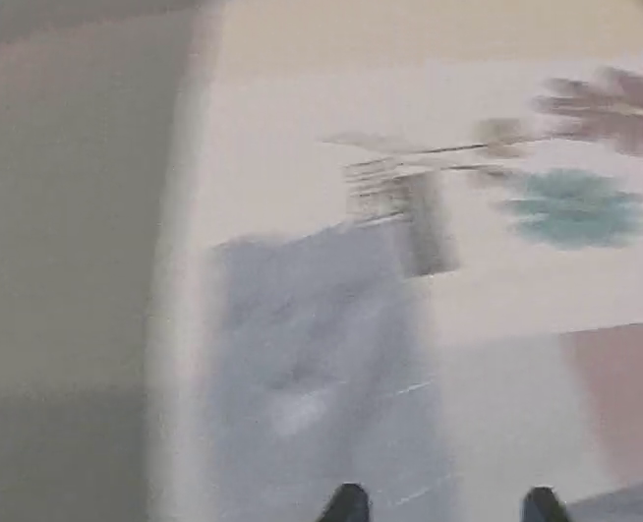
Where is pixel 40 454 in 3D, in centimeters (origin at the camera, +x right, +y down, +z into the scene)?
(-11.8, 7.5, 28.0)

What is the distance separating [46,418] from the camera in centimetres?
29.1

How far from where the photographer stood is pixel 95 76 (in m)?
0.484

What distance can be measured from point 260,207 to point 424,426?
0.489ft

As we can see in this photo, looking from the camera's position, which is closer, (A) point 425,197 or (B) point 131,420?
(B) point 131,420

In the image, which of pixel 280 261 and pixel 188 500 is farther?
pixel 280 261

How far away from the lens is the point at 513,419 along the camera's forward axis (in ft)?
0.896

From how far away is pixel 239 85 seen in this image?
0.456 meters

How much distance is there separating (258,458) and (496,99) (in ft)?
0.879

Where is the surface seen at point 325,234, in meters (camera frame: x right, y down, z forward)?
(0.002, -0.013, 0.355)

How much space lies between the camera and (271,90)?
0.448 metres

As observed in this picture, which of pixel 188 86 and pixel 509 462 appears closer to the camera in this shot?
pixel 509 462

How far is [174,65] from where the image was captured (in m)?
0.480

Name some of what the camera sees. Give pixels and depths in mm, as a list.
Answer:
- patchwork sheet (15,219): 385 mm

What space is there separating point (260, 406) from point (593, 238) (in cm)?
18.1

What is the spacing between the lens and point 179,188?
1.270 ft

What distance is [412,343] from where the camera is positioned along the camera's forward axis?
30.3 cm

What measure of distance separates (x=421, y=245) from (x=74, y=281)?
16.9 centimetres
